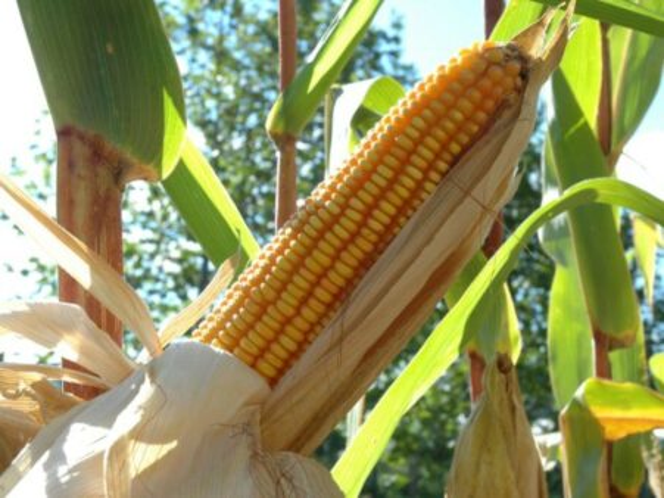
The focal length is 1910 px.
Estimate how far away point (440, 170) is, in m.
1.123
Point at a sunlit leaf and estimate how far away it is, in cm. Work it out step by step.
Location: (209, 208)
Opposite edges: (183, 148), (242, 265)
Apparent size = sqrt((242 - 183)^2 + (265 - 148)^2) = 131 px
Actual size: about 9.4 cm
Depth = focal length * actual size / apparent size = 1910 * 9.4 / 131 = 137.1 cm
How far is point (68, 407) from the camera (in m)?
1.138
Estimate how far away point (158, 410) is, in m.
1.074
